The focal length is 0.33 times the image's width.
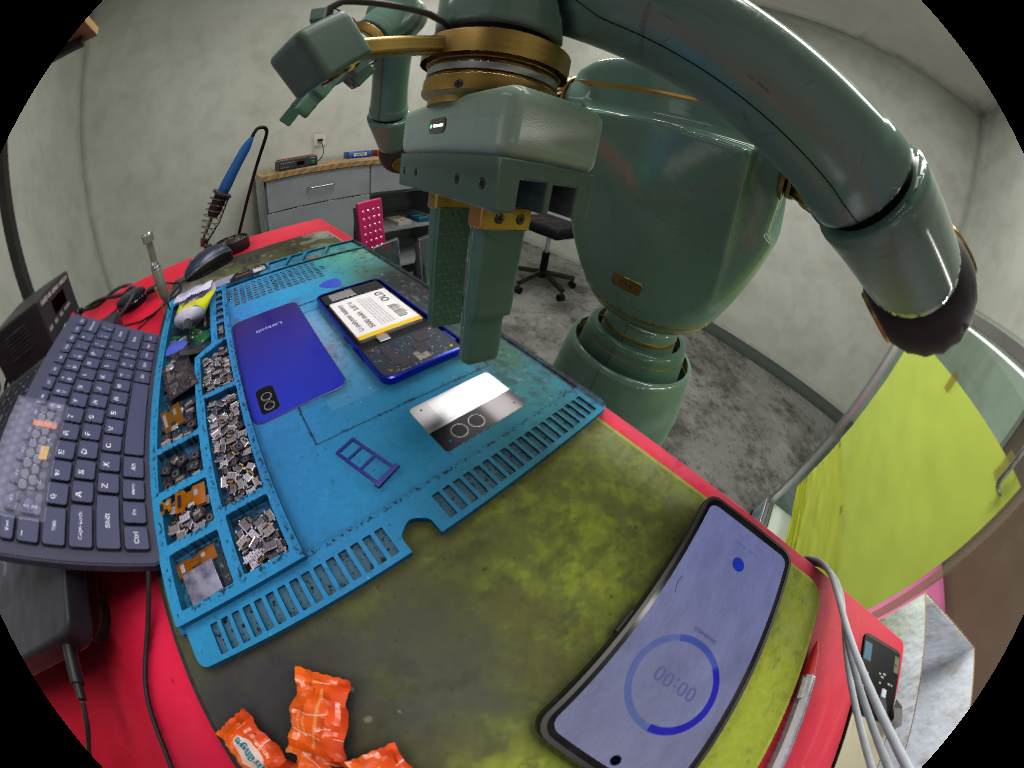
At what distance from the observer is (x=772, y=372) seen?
1872mm

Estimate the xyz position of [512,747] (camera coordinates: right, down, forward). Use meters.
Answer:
(0.000, 0.145, 0.079)

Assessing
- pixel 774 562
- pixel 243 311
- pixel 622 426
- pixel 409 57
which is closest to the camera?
pixel 774 562

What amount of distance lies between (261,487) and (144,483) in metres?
0.096

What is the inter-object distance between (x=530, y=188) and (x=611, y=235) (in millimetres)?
465

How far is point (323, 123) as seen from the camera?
1488 mm

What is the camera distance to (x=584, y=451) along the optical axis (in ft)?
0.684

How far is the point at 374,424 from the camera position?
19.7cm

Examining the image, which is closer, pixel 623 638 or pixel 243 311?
pixel 623 638

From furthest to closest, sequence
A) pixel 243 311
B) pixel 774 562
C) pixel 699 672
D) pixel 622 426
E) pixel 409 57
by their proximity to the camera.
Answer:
pixel 409 57, pixel 243 311, pixel 622 426, pixel 774 562, pixel 699 672

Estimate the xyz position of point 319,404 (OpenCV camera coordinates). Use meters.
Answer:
(-0.129, 0.014, 0.202)

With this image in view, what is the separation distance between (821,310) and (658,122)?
2.101m

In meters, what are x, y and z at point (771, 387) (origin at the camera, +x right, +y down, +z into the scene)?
(1.687, 0.023, 1.751)

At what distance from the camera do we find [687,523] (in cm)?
17.3

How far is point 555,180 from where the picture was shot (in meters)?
0.109

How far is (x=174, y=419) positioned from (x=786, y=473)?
6.258 feet

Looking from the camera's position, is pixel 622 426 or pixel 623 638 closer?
pixel 623 638

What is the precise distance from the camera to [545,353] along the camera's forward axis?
163.0 centimetres

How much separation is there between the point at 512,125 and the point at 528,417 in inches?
6.71

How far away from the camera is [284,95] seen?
1.178m

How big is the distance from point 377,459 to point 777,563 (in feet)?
0.815

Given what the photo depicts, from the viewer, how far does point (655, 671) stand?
100 millimetres
